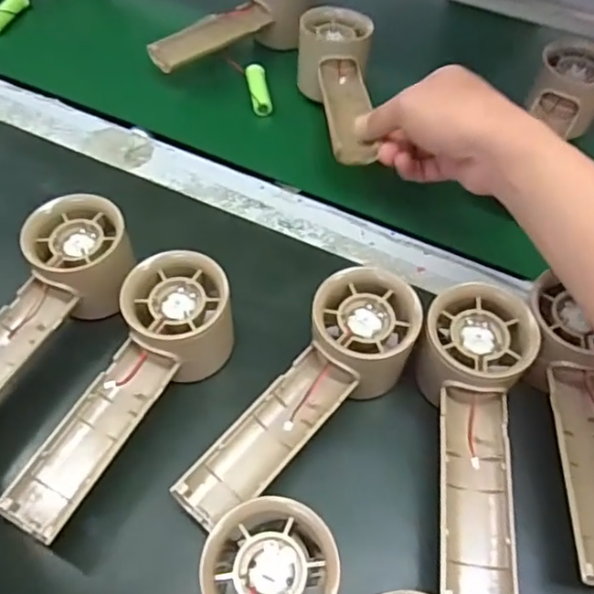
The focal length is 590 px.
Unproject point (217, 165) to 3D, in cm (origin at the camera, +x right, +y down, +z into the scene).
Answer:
(-6.1, -9.9, 44.6)

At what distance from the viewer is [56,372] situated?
0.37 meters

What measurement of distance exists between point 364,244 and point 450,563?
210 millimetres

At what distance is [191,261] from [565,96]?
1.019 ft

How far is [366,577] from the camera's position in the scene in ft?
0.98

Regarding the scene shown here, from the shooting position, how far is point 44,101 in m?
0.48

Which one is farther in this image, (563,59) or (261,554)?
(563,59)

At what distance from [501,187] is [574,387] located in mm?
114

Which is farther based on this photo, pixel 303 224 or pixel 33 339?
pixel 303 224

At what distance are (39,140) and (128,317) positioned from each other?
22.5cm

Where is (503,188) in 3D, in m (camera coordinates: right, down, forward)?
(0.110, -0.058, 0.315)

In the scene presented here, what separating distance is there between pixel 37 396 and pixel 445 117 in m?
0.29

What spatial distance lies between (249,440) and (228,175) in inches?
8.47

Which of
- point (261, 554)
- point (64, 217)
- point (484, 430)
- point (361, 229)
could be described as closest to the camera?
point (261, 554)

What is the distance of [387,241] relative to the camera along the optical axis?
1.332 ft

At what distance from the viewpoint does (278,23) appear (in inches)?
19.94

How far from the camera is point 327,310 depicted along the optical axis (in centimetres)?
31.7

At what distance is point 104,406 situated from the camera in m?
0.31

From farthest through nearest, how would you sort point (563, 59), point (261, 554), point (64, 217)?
1. point (563, 59)
2. point (64, 217)
3. point (261, 554)

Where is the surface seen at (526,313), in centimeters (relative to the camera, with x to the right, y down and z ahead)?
(12.2, 0.9, 31.2)

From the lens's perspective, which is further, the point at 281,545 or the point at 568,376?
the point at 568,376

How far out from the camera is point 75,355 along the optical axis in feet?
1.25

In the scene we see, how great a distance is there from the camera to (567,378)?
31.5 centimetres
